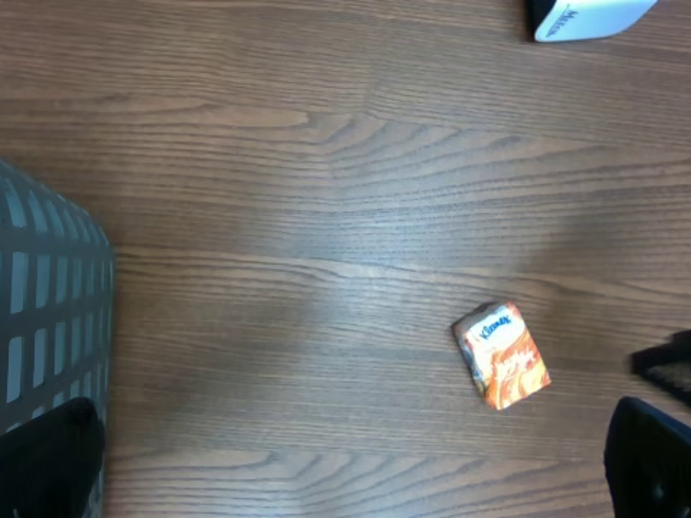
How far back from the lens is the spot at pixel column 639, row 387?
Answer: 42.7 cm
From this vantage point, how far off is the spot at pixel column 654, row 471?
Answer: 8.1 cm
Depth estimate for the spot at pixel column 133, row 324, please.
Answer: 37.4 cm
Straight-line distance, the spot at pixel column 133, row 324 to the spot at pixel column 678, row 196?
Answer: 49.4 cm
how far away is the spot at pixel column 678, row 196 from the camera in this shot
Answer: 43.4 cm
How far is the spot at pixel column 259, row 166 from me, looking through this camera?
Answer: 38.8 cm
